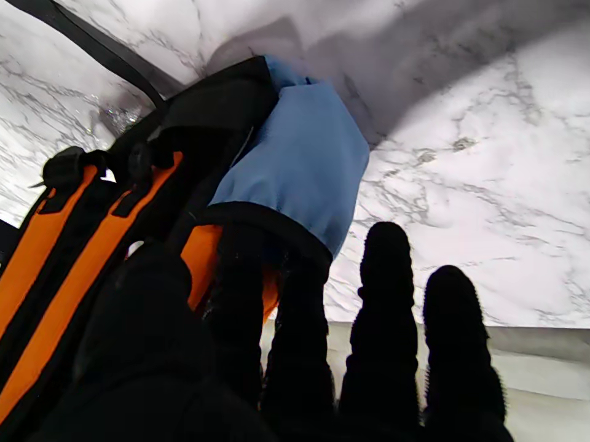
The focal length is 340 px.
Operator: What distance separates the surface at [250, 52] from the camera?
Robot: roughly 217 mm
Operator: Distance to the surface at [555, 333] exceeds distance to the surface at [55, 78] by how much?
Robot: roughly 225 mm
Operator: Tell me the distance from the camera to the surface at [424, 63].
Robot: roughly 187 mm
